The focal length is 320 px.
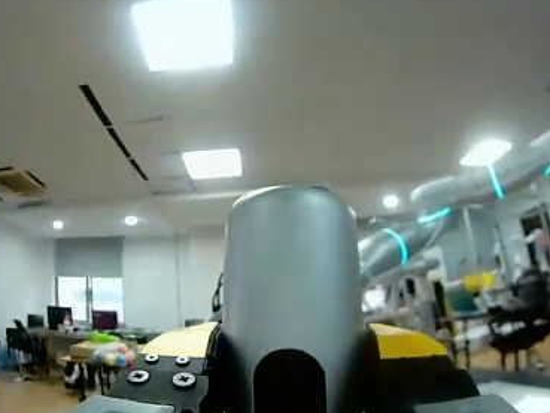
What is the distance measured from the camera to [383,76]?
7.537 feet

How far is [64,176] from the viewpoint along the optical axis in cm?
319.0

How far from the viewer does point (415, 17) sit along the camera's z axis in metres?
1.688

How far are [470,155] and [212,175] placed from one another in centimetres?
346.0

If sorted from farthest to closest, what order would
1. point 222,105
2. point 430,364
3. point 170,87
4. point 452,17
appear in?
1. point 222,105
2. point 170,87
3. point 452,17
4. point 430,364

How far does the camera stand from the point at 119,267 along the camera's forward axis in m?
4.704

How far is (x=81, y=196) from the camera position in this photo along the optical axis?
3.763 m

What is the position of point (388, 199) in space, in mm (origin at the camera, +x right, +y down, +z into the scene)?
(1693, -103, 4525)

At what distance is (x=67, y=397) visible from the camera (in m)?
2.571

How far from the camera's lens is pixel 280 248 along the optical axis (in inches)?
3.45

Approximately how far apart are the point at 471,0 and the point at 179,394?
2.400 m

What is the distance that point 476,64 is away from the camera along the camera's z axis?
2.087 metres

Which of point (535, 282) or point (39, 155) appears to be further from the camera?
point (39, 155)

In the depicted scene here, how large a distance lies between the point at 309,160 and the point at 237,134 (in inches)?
39.02

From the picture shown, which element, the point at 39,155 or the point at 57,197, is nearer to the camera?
the point at 39,155

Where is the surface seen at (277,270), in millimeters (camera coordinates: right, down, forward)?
(1, 18, 86)

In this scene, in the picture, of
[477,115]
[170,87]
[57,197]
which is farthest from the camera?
[57,197]

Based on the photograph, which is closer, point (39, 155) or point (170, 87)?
point (170, 87)

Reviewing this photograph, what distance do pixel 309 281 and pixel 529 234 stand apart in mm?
6093

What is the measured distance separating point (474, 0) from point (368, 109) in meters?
1.422

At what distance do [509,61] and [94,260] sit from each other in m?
6.171

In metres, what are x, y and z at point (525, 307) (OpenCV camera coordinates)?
(1.851, 0.799, 1.730)

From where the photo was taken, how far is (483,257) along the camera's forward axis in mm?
4414
